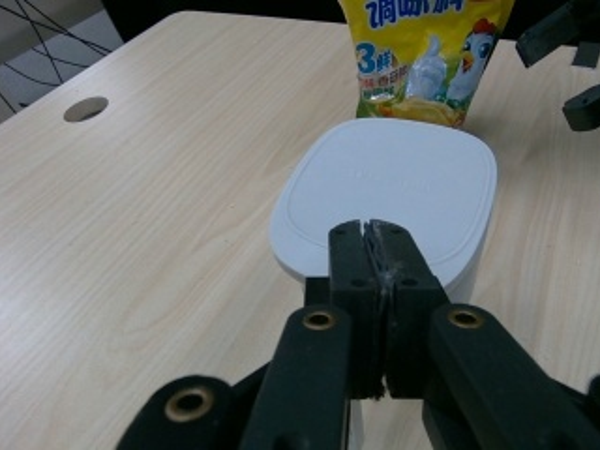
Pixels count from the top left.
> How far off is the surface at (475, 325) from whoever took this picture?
It's about 6.8 cm away.
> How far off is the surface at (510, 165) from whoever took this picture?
It's about 30.2 cm away.
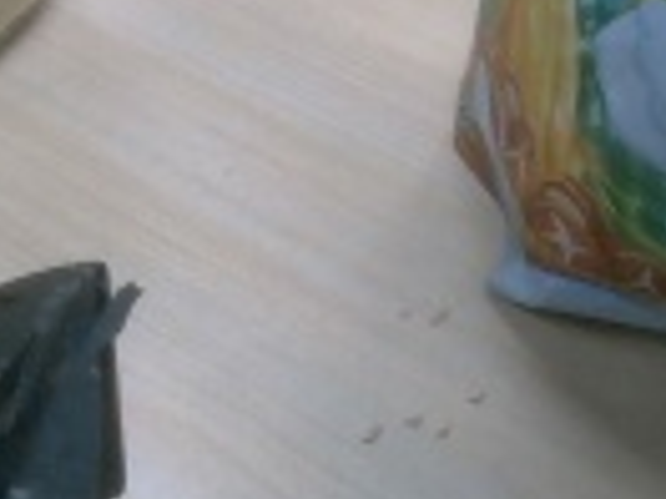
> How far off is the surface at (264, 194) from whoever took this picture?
It's about 20.0 cm away.
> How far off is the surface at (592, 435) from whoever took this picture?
It's about 16.8 cm away.
